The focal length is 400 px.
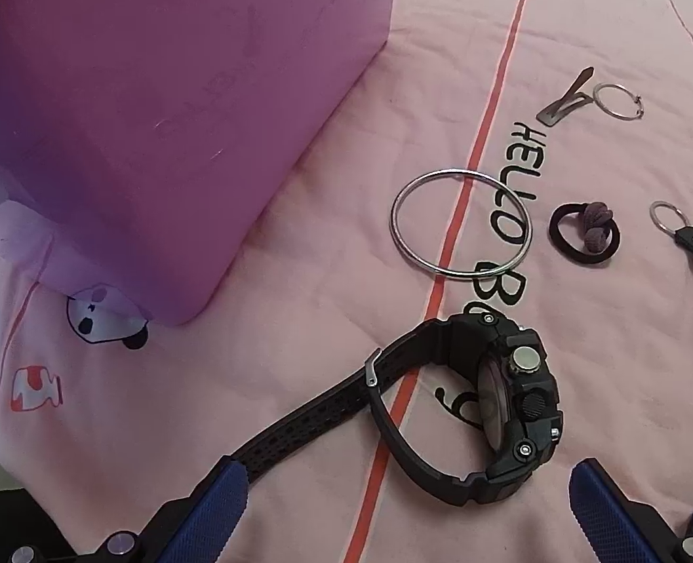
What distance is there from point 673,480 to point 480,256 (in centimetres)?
13.9

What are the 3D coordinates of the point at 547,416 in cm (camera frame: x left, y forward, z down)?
(-6.2, 10.7, 4.1)

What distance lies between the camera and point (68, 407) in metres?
0.17

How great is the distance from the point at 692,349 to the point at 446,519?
14.7 cm

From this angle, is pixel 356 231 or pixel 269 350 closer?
pixel 269 350

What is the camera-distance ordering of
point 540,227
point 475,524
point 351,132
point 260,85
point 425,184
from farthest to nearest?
point 351,132, point 425,184, point 540,227, point 260,85, point 475,524

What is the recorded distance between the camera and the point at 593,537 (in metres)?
0.07

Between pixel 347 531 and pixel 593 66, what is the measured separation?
1.263 ft

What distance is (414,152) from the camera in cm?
22.7

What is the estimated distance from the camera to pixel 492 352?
13.0cm

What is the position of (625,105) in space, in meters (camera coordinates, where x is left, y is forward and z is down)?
(-0.208, 0.240, -0.152)

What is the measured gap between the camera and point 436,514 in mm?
126

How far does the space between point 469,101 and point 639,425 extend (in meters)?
0.23

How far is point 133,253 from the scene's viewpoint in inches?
5.03

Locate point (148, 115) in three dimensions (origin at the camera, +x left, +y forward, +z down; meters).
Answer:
(0.061, 0.105, -0.052)

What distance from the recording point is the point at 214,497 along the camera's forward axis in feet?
0.29

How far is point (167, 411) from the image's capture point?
0.534ft

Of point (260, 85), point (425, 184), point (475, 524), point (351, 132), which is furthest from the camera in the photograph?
point (351, 132)

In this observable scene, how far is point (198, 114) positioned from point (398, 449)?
13.9 centimetres

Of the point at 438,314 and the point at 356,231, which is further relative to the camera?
the point at 356,231

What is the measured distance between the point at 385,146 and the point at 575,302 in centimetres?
14.0

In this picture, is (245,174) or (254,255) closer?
(245,174)

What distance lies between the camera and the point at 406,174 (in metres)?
0.22
